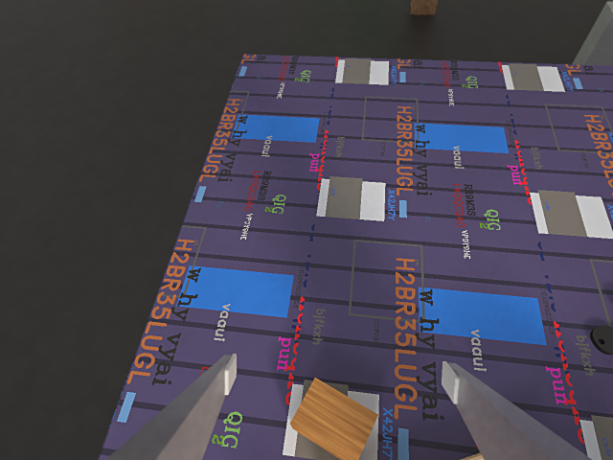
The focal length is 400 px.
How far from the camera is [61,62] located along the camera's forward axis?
178.8cm

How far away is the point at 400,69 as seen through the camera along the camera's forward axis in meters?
0.44

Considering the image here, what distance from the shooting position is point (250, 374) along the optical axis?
0.888ft

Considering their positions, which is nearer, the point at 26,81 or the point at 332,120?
the point at 332,120

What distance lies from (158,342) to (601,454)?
287 millimetres

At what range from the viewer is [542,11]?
1824 mm

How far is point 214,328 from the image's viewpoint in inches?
11.41

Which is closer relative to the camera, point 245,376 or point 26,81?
point 245,376

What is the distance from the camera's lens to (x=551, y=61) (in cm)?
162.0

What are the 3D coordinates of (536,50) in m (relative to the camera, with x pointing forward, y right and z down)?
(1.666, 0.954, -0.744)

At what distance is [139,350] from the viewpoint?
0.28 metres

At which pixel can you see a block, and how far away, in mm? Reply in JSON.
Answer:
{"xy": [333, 421], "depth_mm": 233}

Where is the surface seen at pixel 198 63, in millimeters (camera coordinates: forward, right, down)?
(1733, -464, -716)

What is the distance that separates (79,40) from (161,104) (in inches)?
27.05

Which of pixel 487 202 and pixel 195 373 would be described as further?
pixel 487 202

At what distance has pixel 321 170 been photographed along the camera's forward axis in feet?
1.21

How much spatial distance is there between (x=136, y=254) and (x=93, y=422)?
46.1 cm

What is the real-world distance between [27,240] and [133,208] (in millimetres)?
332
